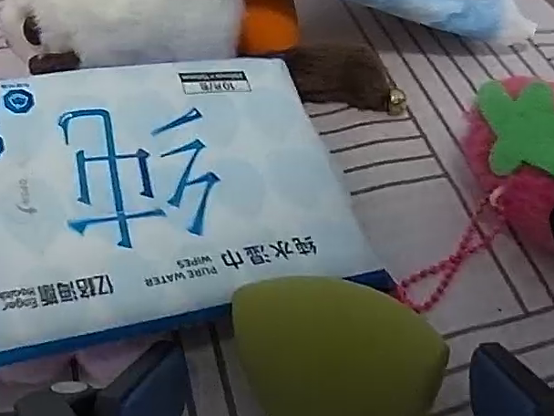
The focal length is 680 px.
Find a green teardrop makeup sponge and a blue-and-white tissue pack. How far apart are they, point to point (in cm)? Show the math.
Green teardrop makeup sponge: pixel (345, 369), depth: about 14.0 cm
Blue-and-white tissue pack: pixel (72, 208), depth: about 15.7 cm
Offset in the image plane: about 7.3 cm
Depth offset = 15.7 - 14.0 = 1.7 cm
Straight-line distance = sqrt(offset in the image plane^2 + depth offset^2) = sqrt(7.3^2 + 1.7^2) = 7.5 cm
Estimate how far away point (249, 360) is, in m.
0.146
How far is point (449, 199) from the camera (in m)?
0.222
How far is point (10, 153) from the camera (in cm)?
15.6
